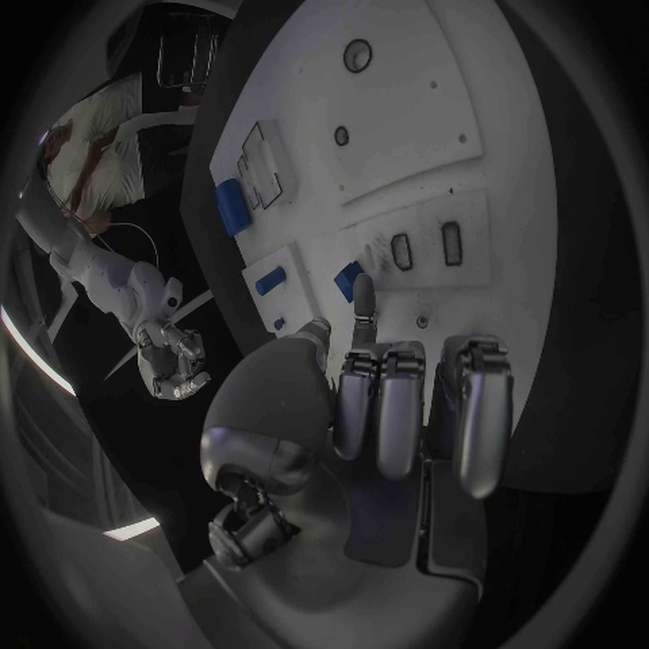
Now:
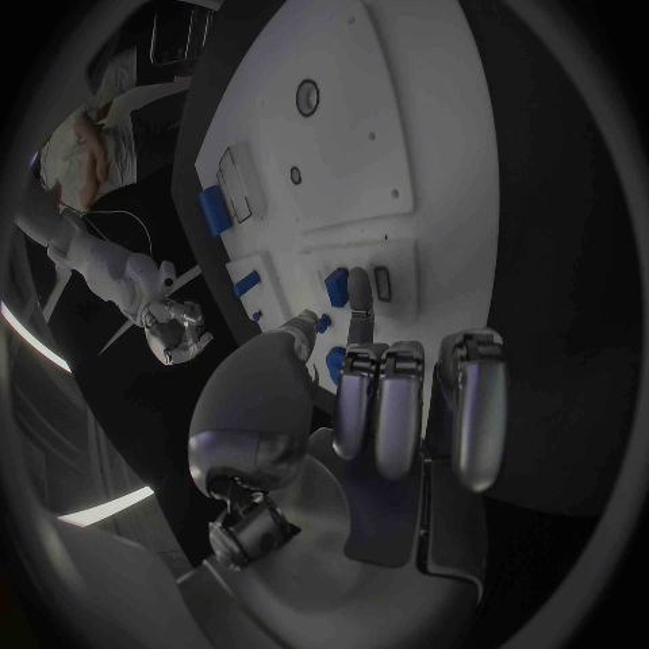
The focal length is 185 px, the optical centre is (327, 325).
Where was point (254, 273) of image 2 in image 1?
[279, 270]
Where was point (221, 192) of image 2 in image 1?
[239, 185]
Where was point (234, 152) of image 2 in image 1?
[263, 126]
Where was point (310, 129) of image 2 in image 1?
[360, 85]
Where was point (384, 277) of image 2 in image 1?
[454, 236]
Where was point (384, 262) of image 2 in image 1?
[454, 217]
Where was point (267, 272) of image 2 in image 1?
[294, 264]
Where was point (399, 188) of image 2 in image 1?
[466, 133]
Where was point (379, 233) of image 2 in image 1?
[442, 187]
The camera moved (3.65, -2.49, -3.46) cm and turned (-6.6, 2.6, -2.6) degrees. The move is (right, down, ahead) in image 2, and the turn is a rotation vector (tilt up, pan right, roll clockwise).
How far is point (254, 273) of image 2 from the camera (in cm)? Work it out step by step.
In image 1: (279, 270)
Lens distortion: too large to triangulate
Estimated depth ≈ 24.4 cm
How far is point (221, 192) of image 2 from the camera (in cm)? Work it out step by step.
In image 1: (239, 185)
Lens distortion: too large to triangulate
Estimated depth ≈ 22.1 cm
